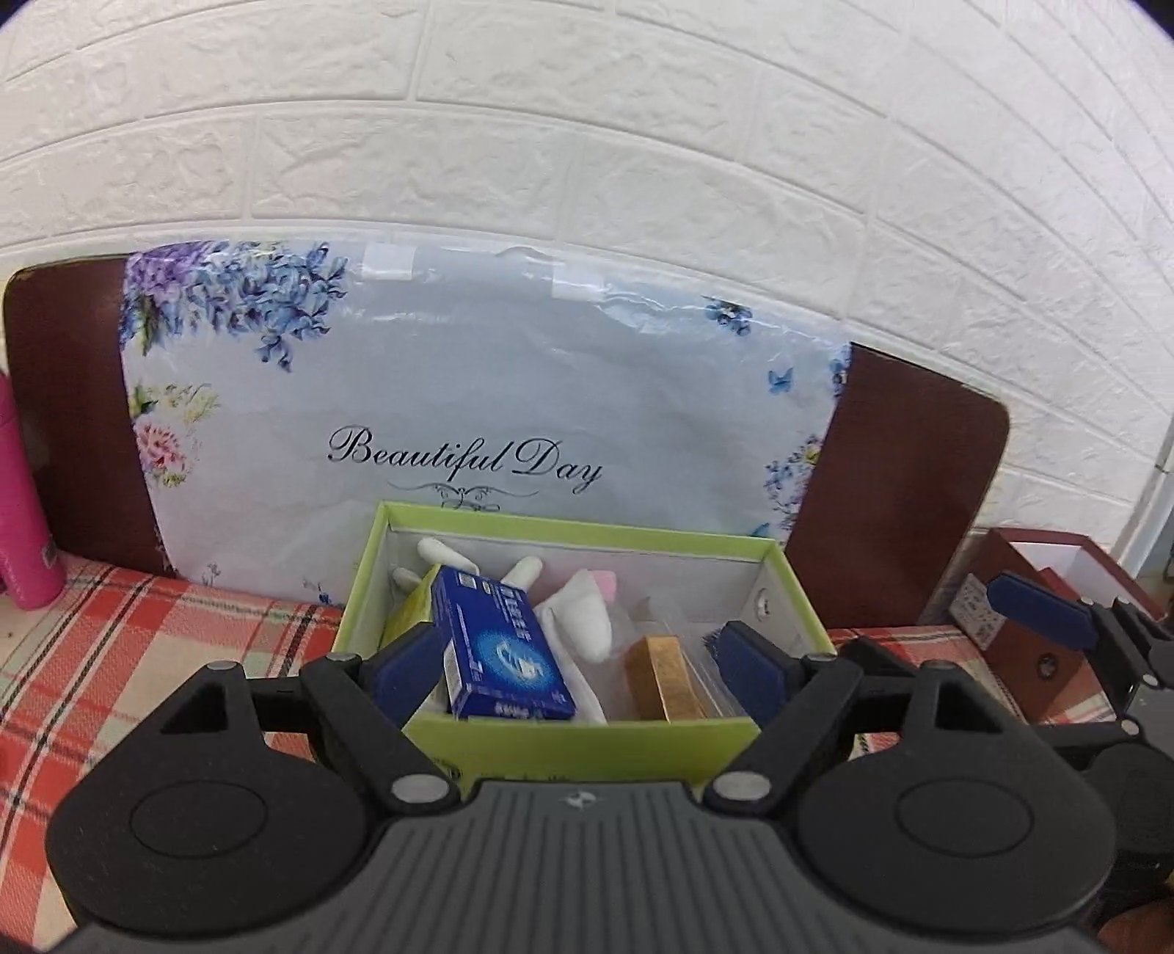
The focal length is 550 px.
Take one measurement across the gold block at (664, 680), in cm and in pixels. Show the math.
Actual size ≈ 3.6 cm
Endpoints: (631, 693), (689, 672)
Size in the image = √((689 − 631)² + (693 − 672)²) = 62 px
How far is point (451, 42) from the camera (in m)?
0.220
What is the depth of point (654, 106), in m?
0.253
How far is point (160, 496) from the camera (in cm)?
31.2
